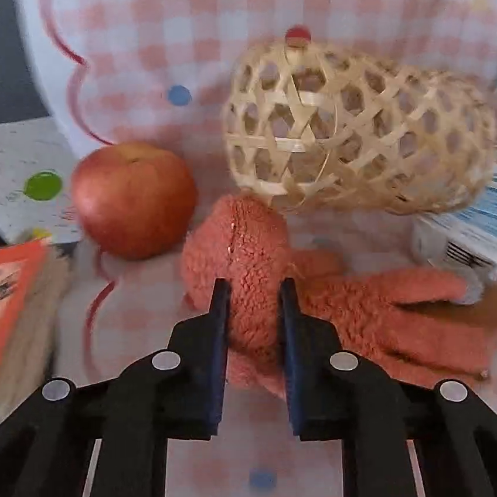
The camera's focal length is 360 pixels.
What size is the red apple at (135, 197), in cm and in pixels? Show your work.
Actual size ≈ 7.2 cm
Opposite edges: (118, 143), (154, 255)
Size in pixels = √((154 − 118)² + (255 − 143)²) = 118 px
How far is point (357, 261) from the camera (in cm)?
21.5
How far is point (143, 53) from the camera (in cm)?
18.4
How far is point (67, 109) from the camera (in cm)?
20.1
